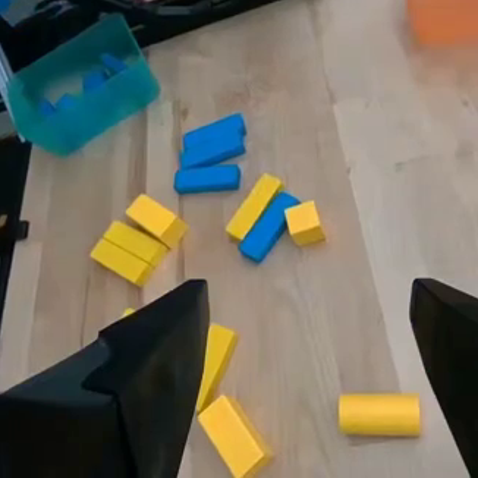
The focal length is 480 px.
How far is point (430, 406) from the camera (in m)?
0.371
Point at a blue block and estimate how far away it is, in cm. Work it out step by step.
Pixel: (258, 242)
Edges: (248, 256), (292, 196)
Size in the image = sqrt((292 - 248)**2 + (256 - 196)**2) = 74 px
Physical size ~ 7.7 cm
Depth = focal length * physical size / size in the image = 480 * 7.7 / 74 = 49.9 cm
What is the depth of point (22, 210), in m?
0.611
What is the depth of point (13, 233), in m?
0.587
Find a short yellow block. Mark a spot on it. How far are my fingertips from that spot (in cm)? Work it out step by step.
Where the fingertips would meet: pixel (314, 297), depth ~ 10.9 cm
Short yellow block: pixel (147, 213), depth ~ 51.0 cm
Forward = object depth - fingertip depth = 51.0 - 10.9 = 40.1 cm
Right of the fingertips ~ -14.1 cm
Down from the fingertips ~ -2.2 cm
Total distance = sqrt(forward**2 + right**2 + down**2) = sqrt(40.1**2 + (-14.1)**2 + (-2.2)**2) = 42.6 cm
